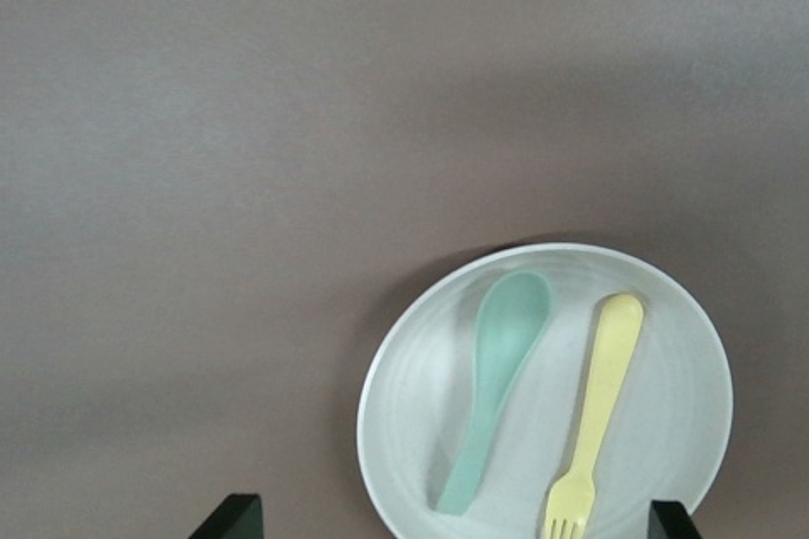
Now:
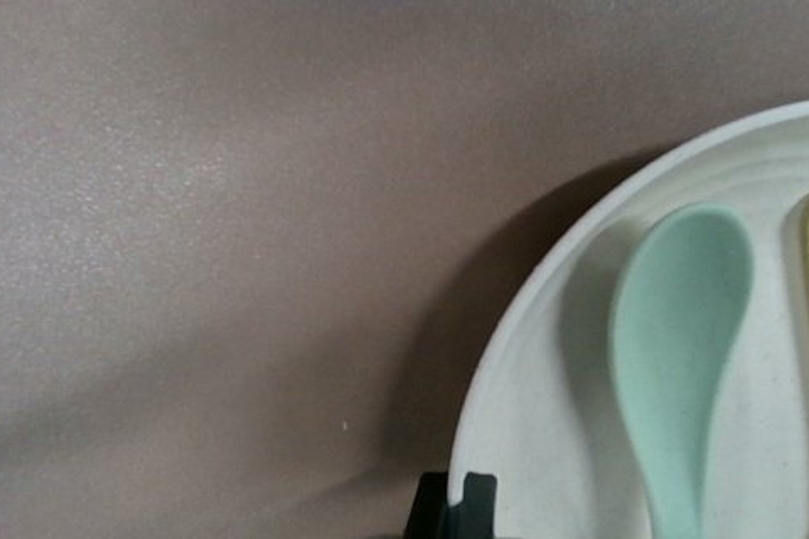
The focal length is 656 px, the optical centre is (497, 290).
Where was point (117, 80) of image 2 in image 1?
[309, 135]
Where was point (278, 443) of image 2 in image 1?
[319, 312]
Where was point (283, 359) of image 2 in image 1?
[335, 274]
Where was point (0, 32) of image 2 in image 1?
[273, 105]
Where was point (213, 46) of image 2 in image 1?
[352, 133]
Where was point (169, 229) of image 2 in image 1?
[307, 201]
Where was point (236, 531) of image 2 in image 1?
[285, 348]
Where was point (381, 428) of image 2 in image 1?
[368, 322]
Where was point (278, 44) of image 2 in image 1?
[379, 140]
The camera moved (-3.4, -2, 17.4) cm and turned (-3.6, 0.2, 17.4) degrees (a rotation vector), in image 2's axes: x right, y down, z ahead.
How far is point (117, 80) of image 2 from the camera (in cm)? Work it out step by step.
Match in image 1: (309, 135)
Lens distortion: small
Without the rotation = (309, 135) rotated by (3.6, -0.2, -17.4) degrees = (259, 156)
Disparity in x = 259 − 117 = 142 px
Pixels from centre = 259 − 497 = -238 px
Depth = (focal length × move right − pixels from centre × move ahead) / disparity = (656 × (-3.4) − (-238) × 17.4) / 142 = (-2230.4 − (-4141.2)) / 142 = 1910.8 / 142 = 13.5 cm
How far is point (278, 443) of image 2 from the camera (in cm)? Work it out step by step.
Match in image 1: (319, 312)
Lens distortion: small
Without the rotation = (319, 312) rotated by (3.6, -0.2, -17.4) degrees = (326, 324)
Disparity in y = 324 − 443 = -119 px
Pixels from centre = 324 − 290 = 34 px
Depth = (focal length × move down − pixels from centre × move ahead) / disparity = (656 × (-2) − 34 × 17.4) / (-119) = (-1312 − 591.6) / (-119) = -1903.6 / (-119) = 16.0 cm
